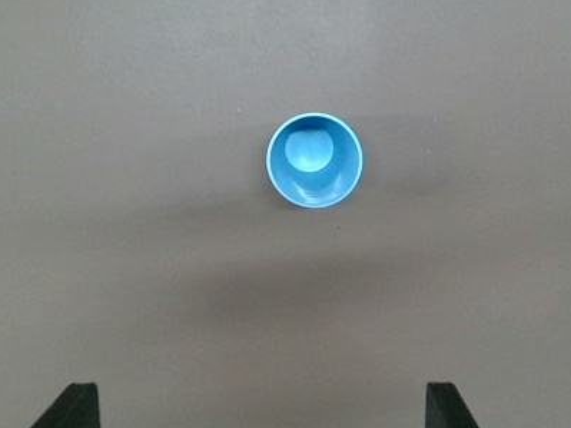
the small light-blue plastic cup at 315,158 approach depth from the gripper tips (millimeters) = 395
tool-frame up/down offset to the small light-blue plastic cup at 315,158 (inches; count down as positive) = -2.2
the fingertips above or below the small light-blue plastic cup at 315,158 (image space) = below
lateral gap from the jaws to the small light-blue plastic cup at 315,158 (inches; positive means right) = 1.0
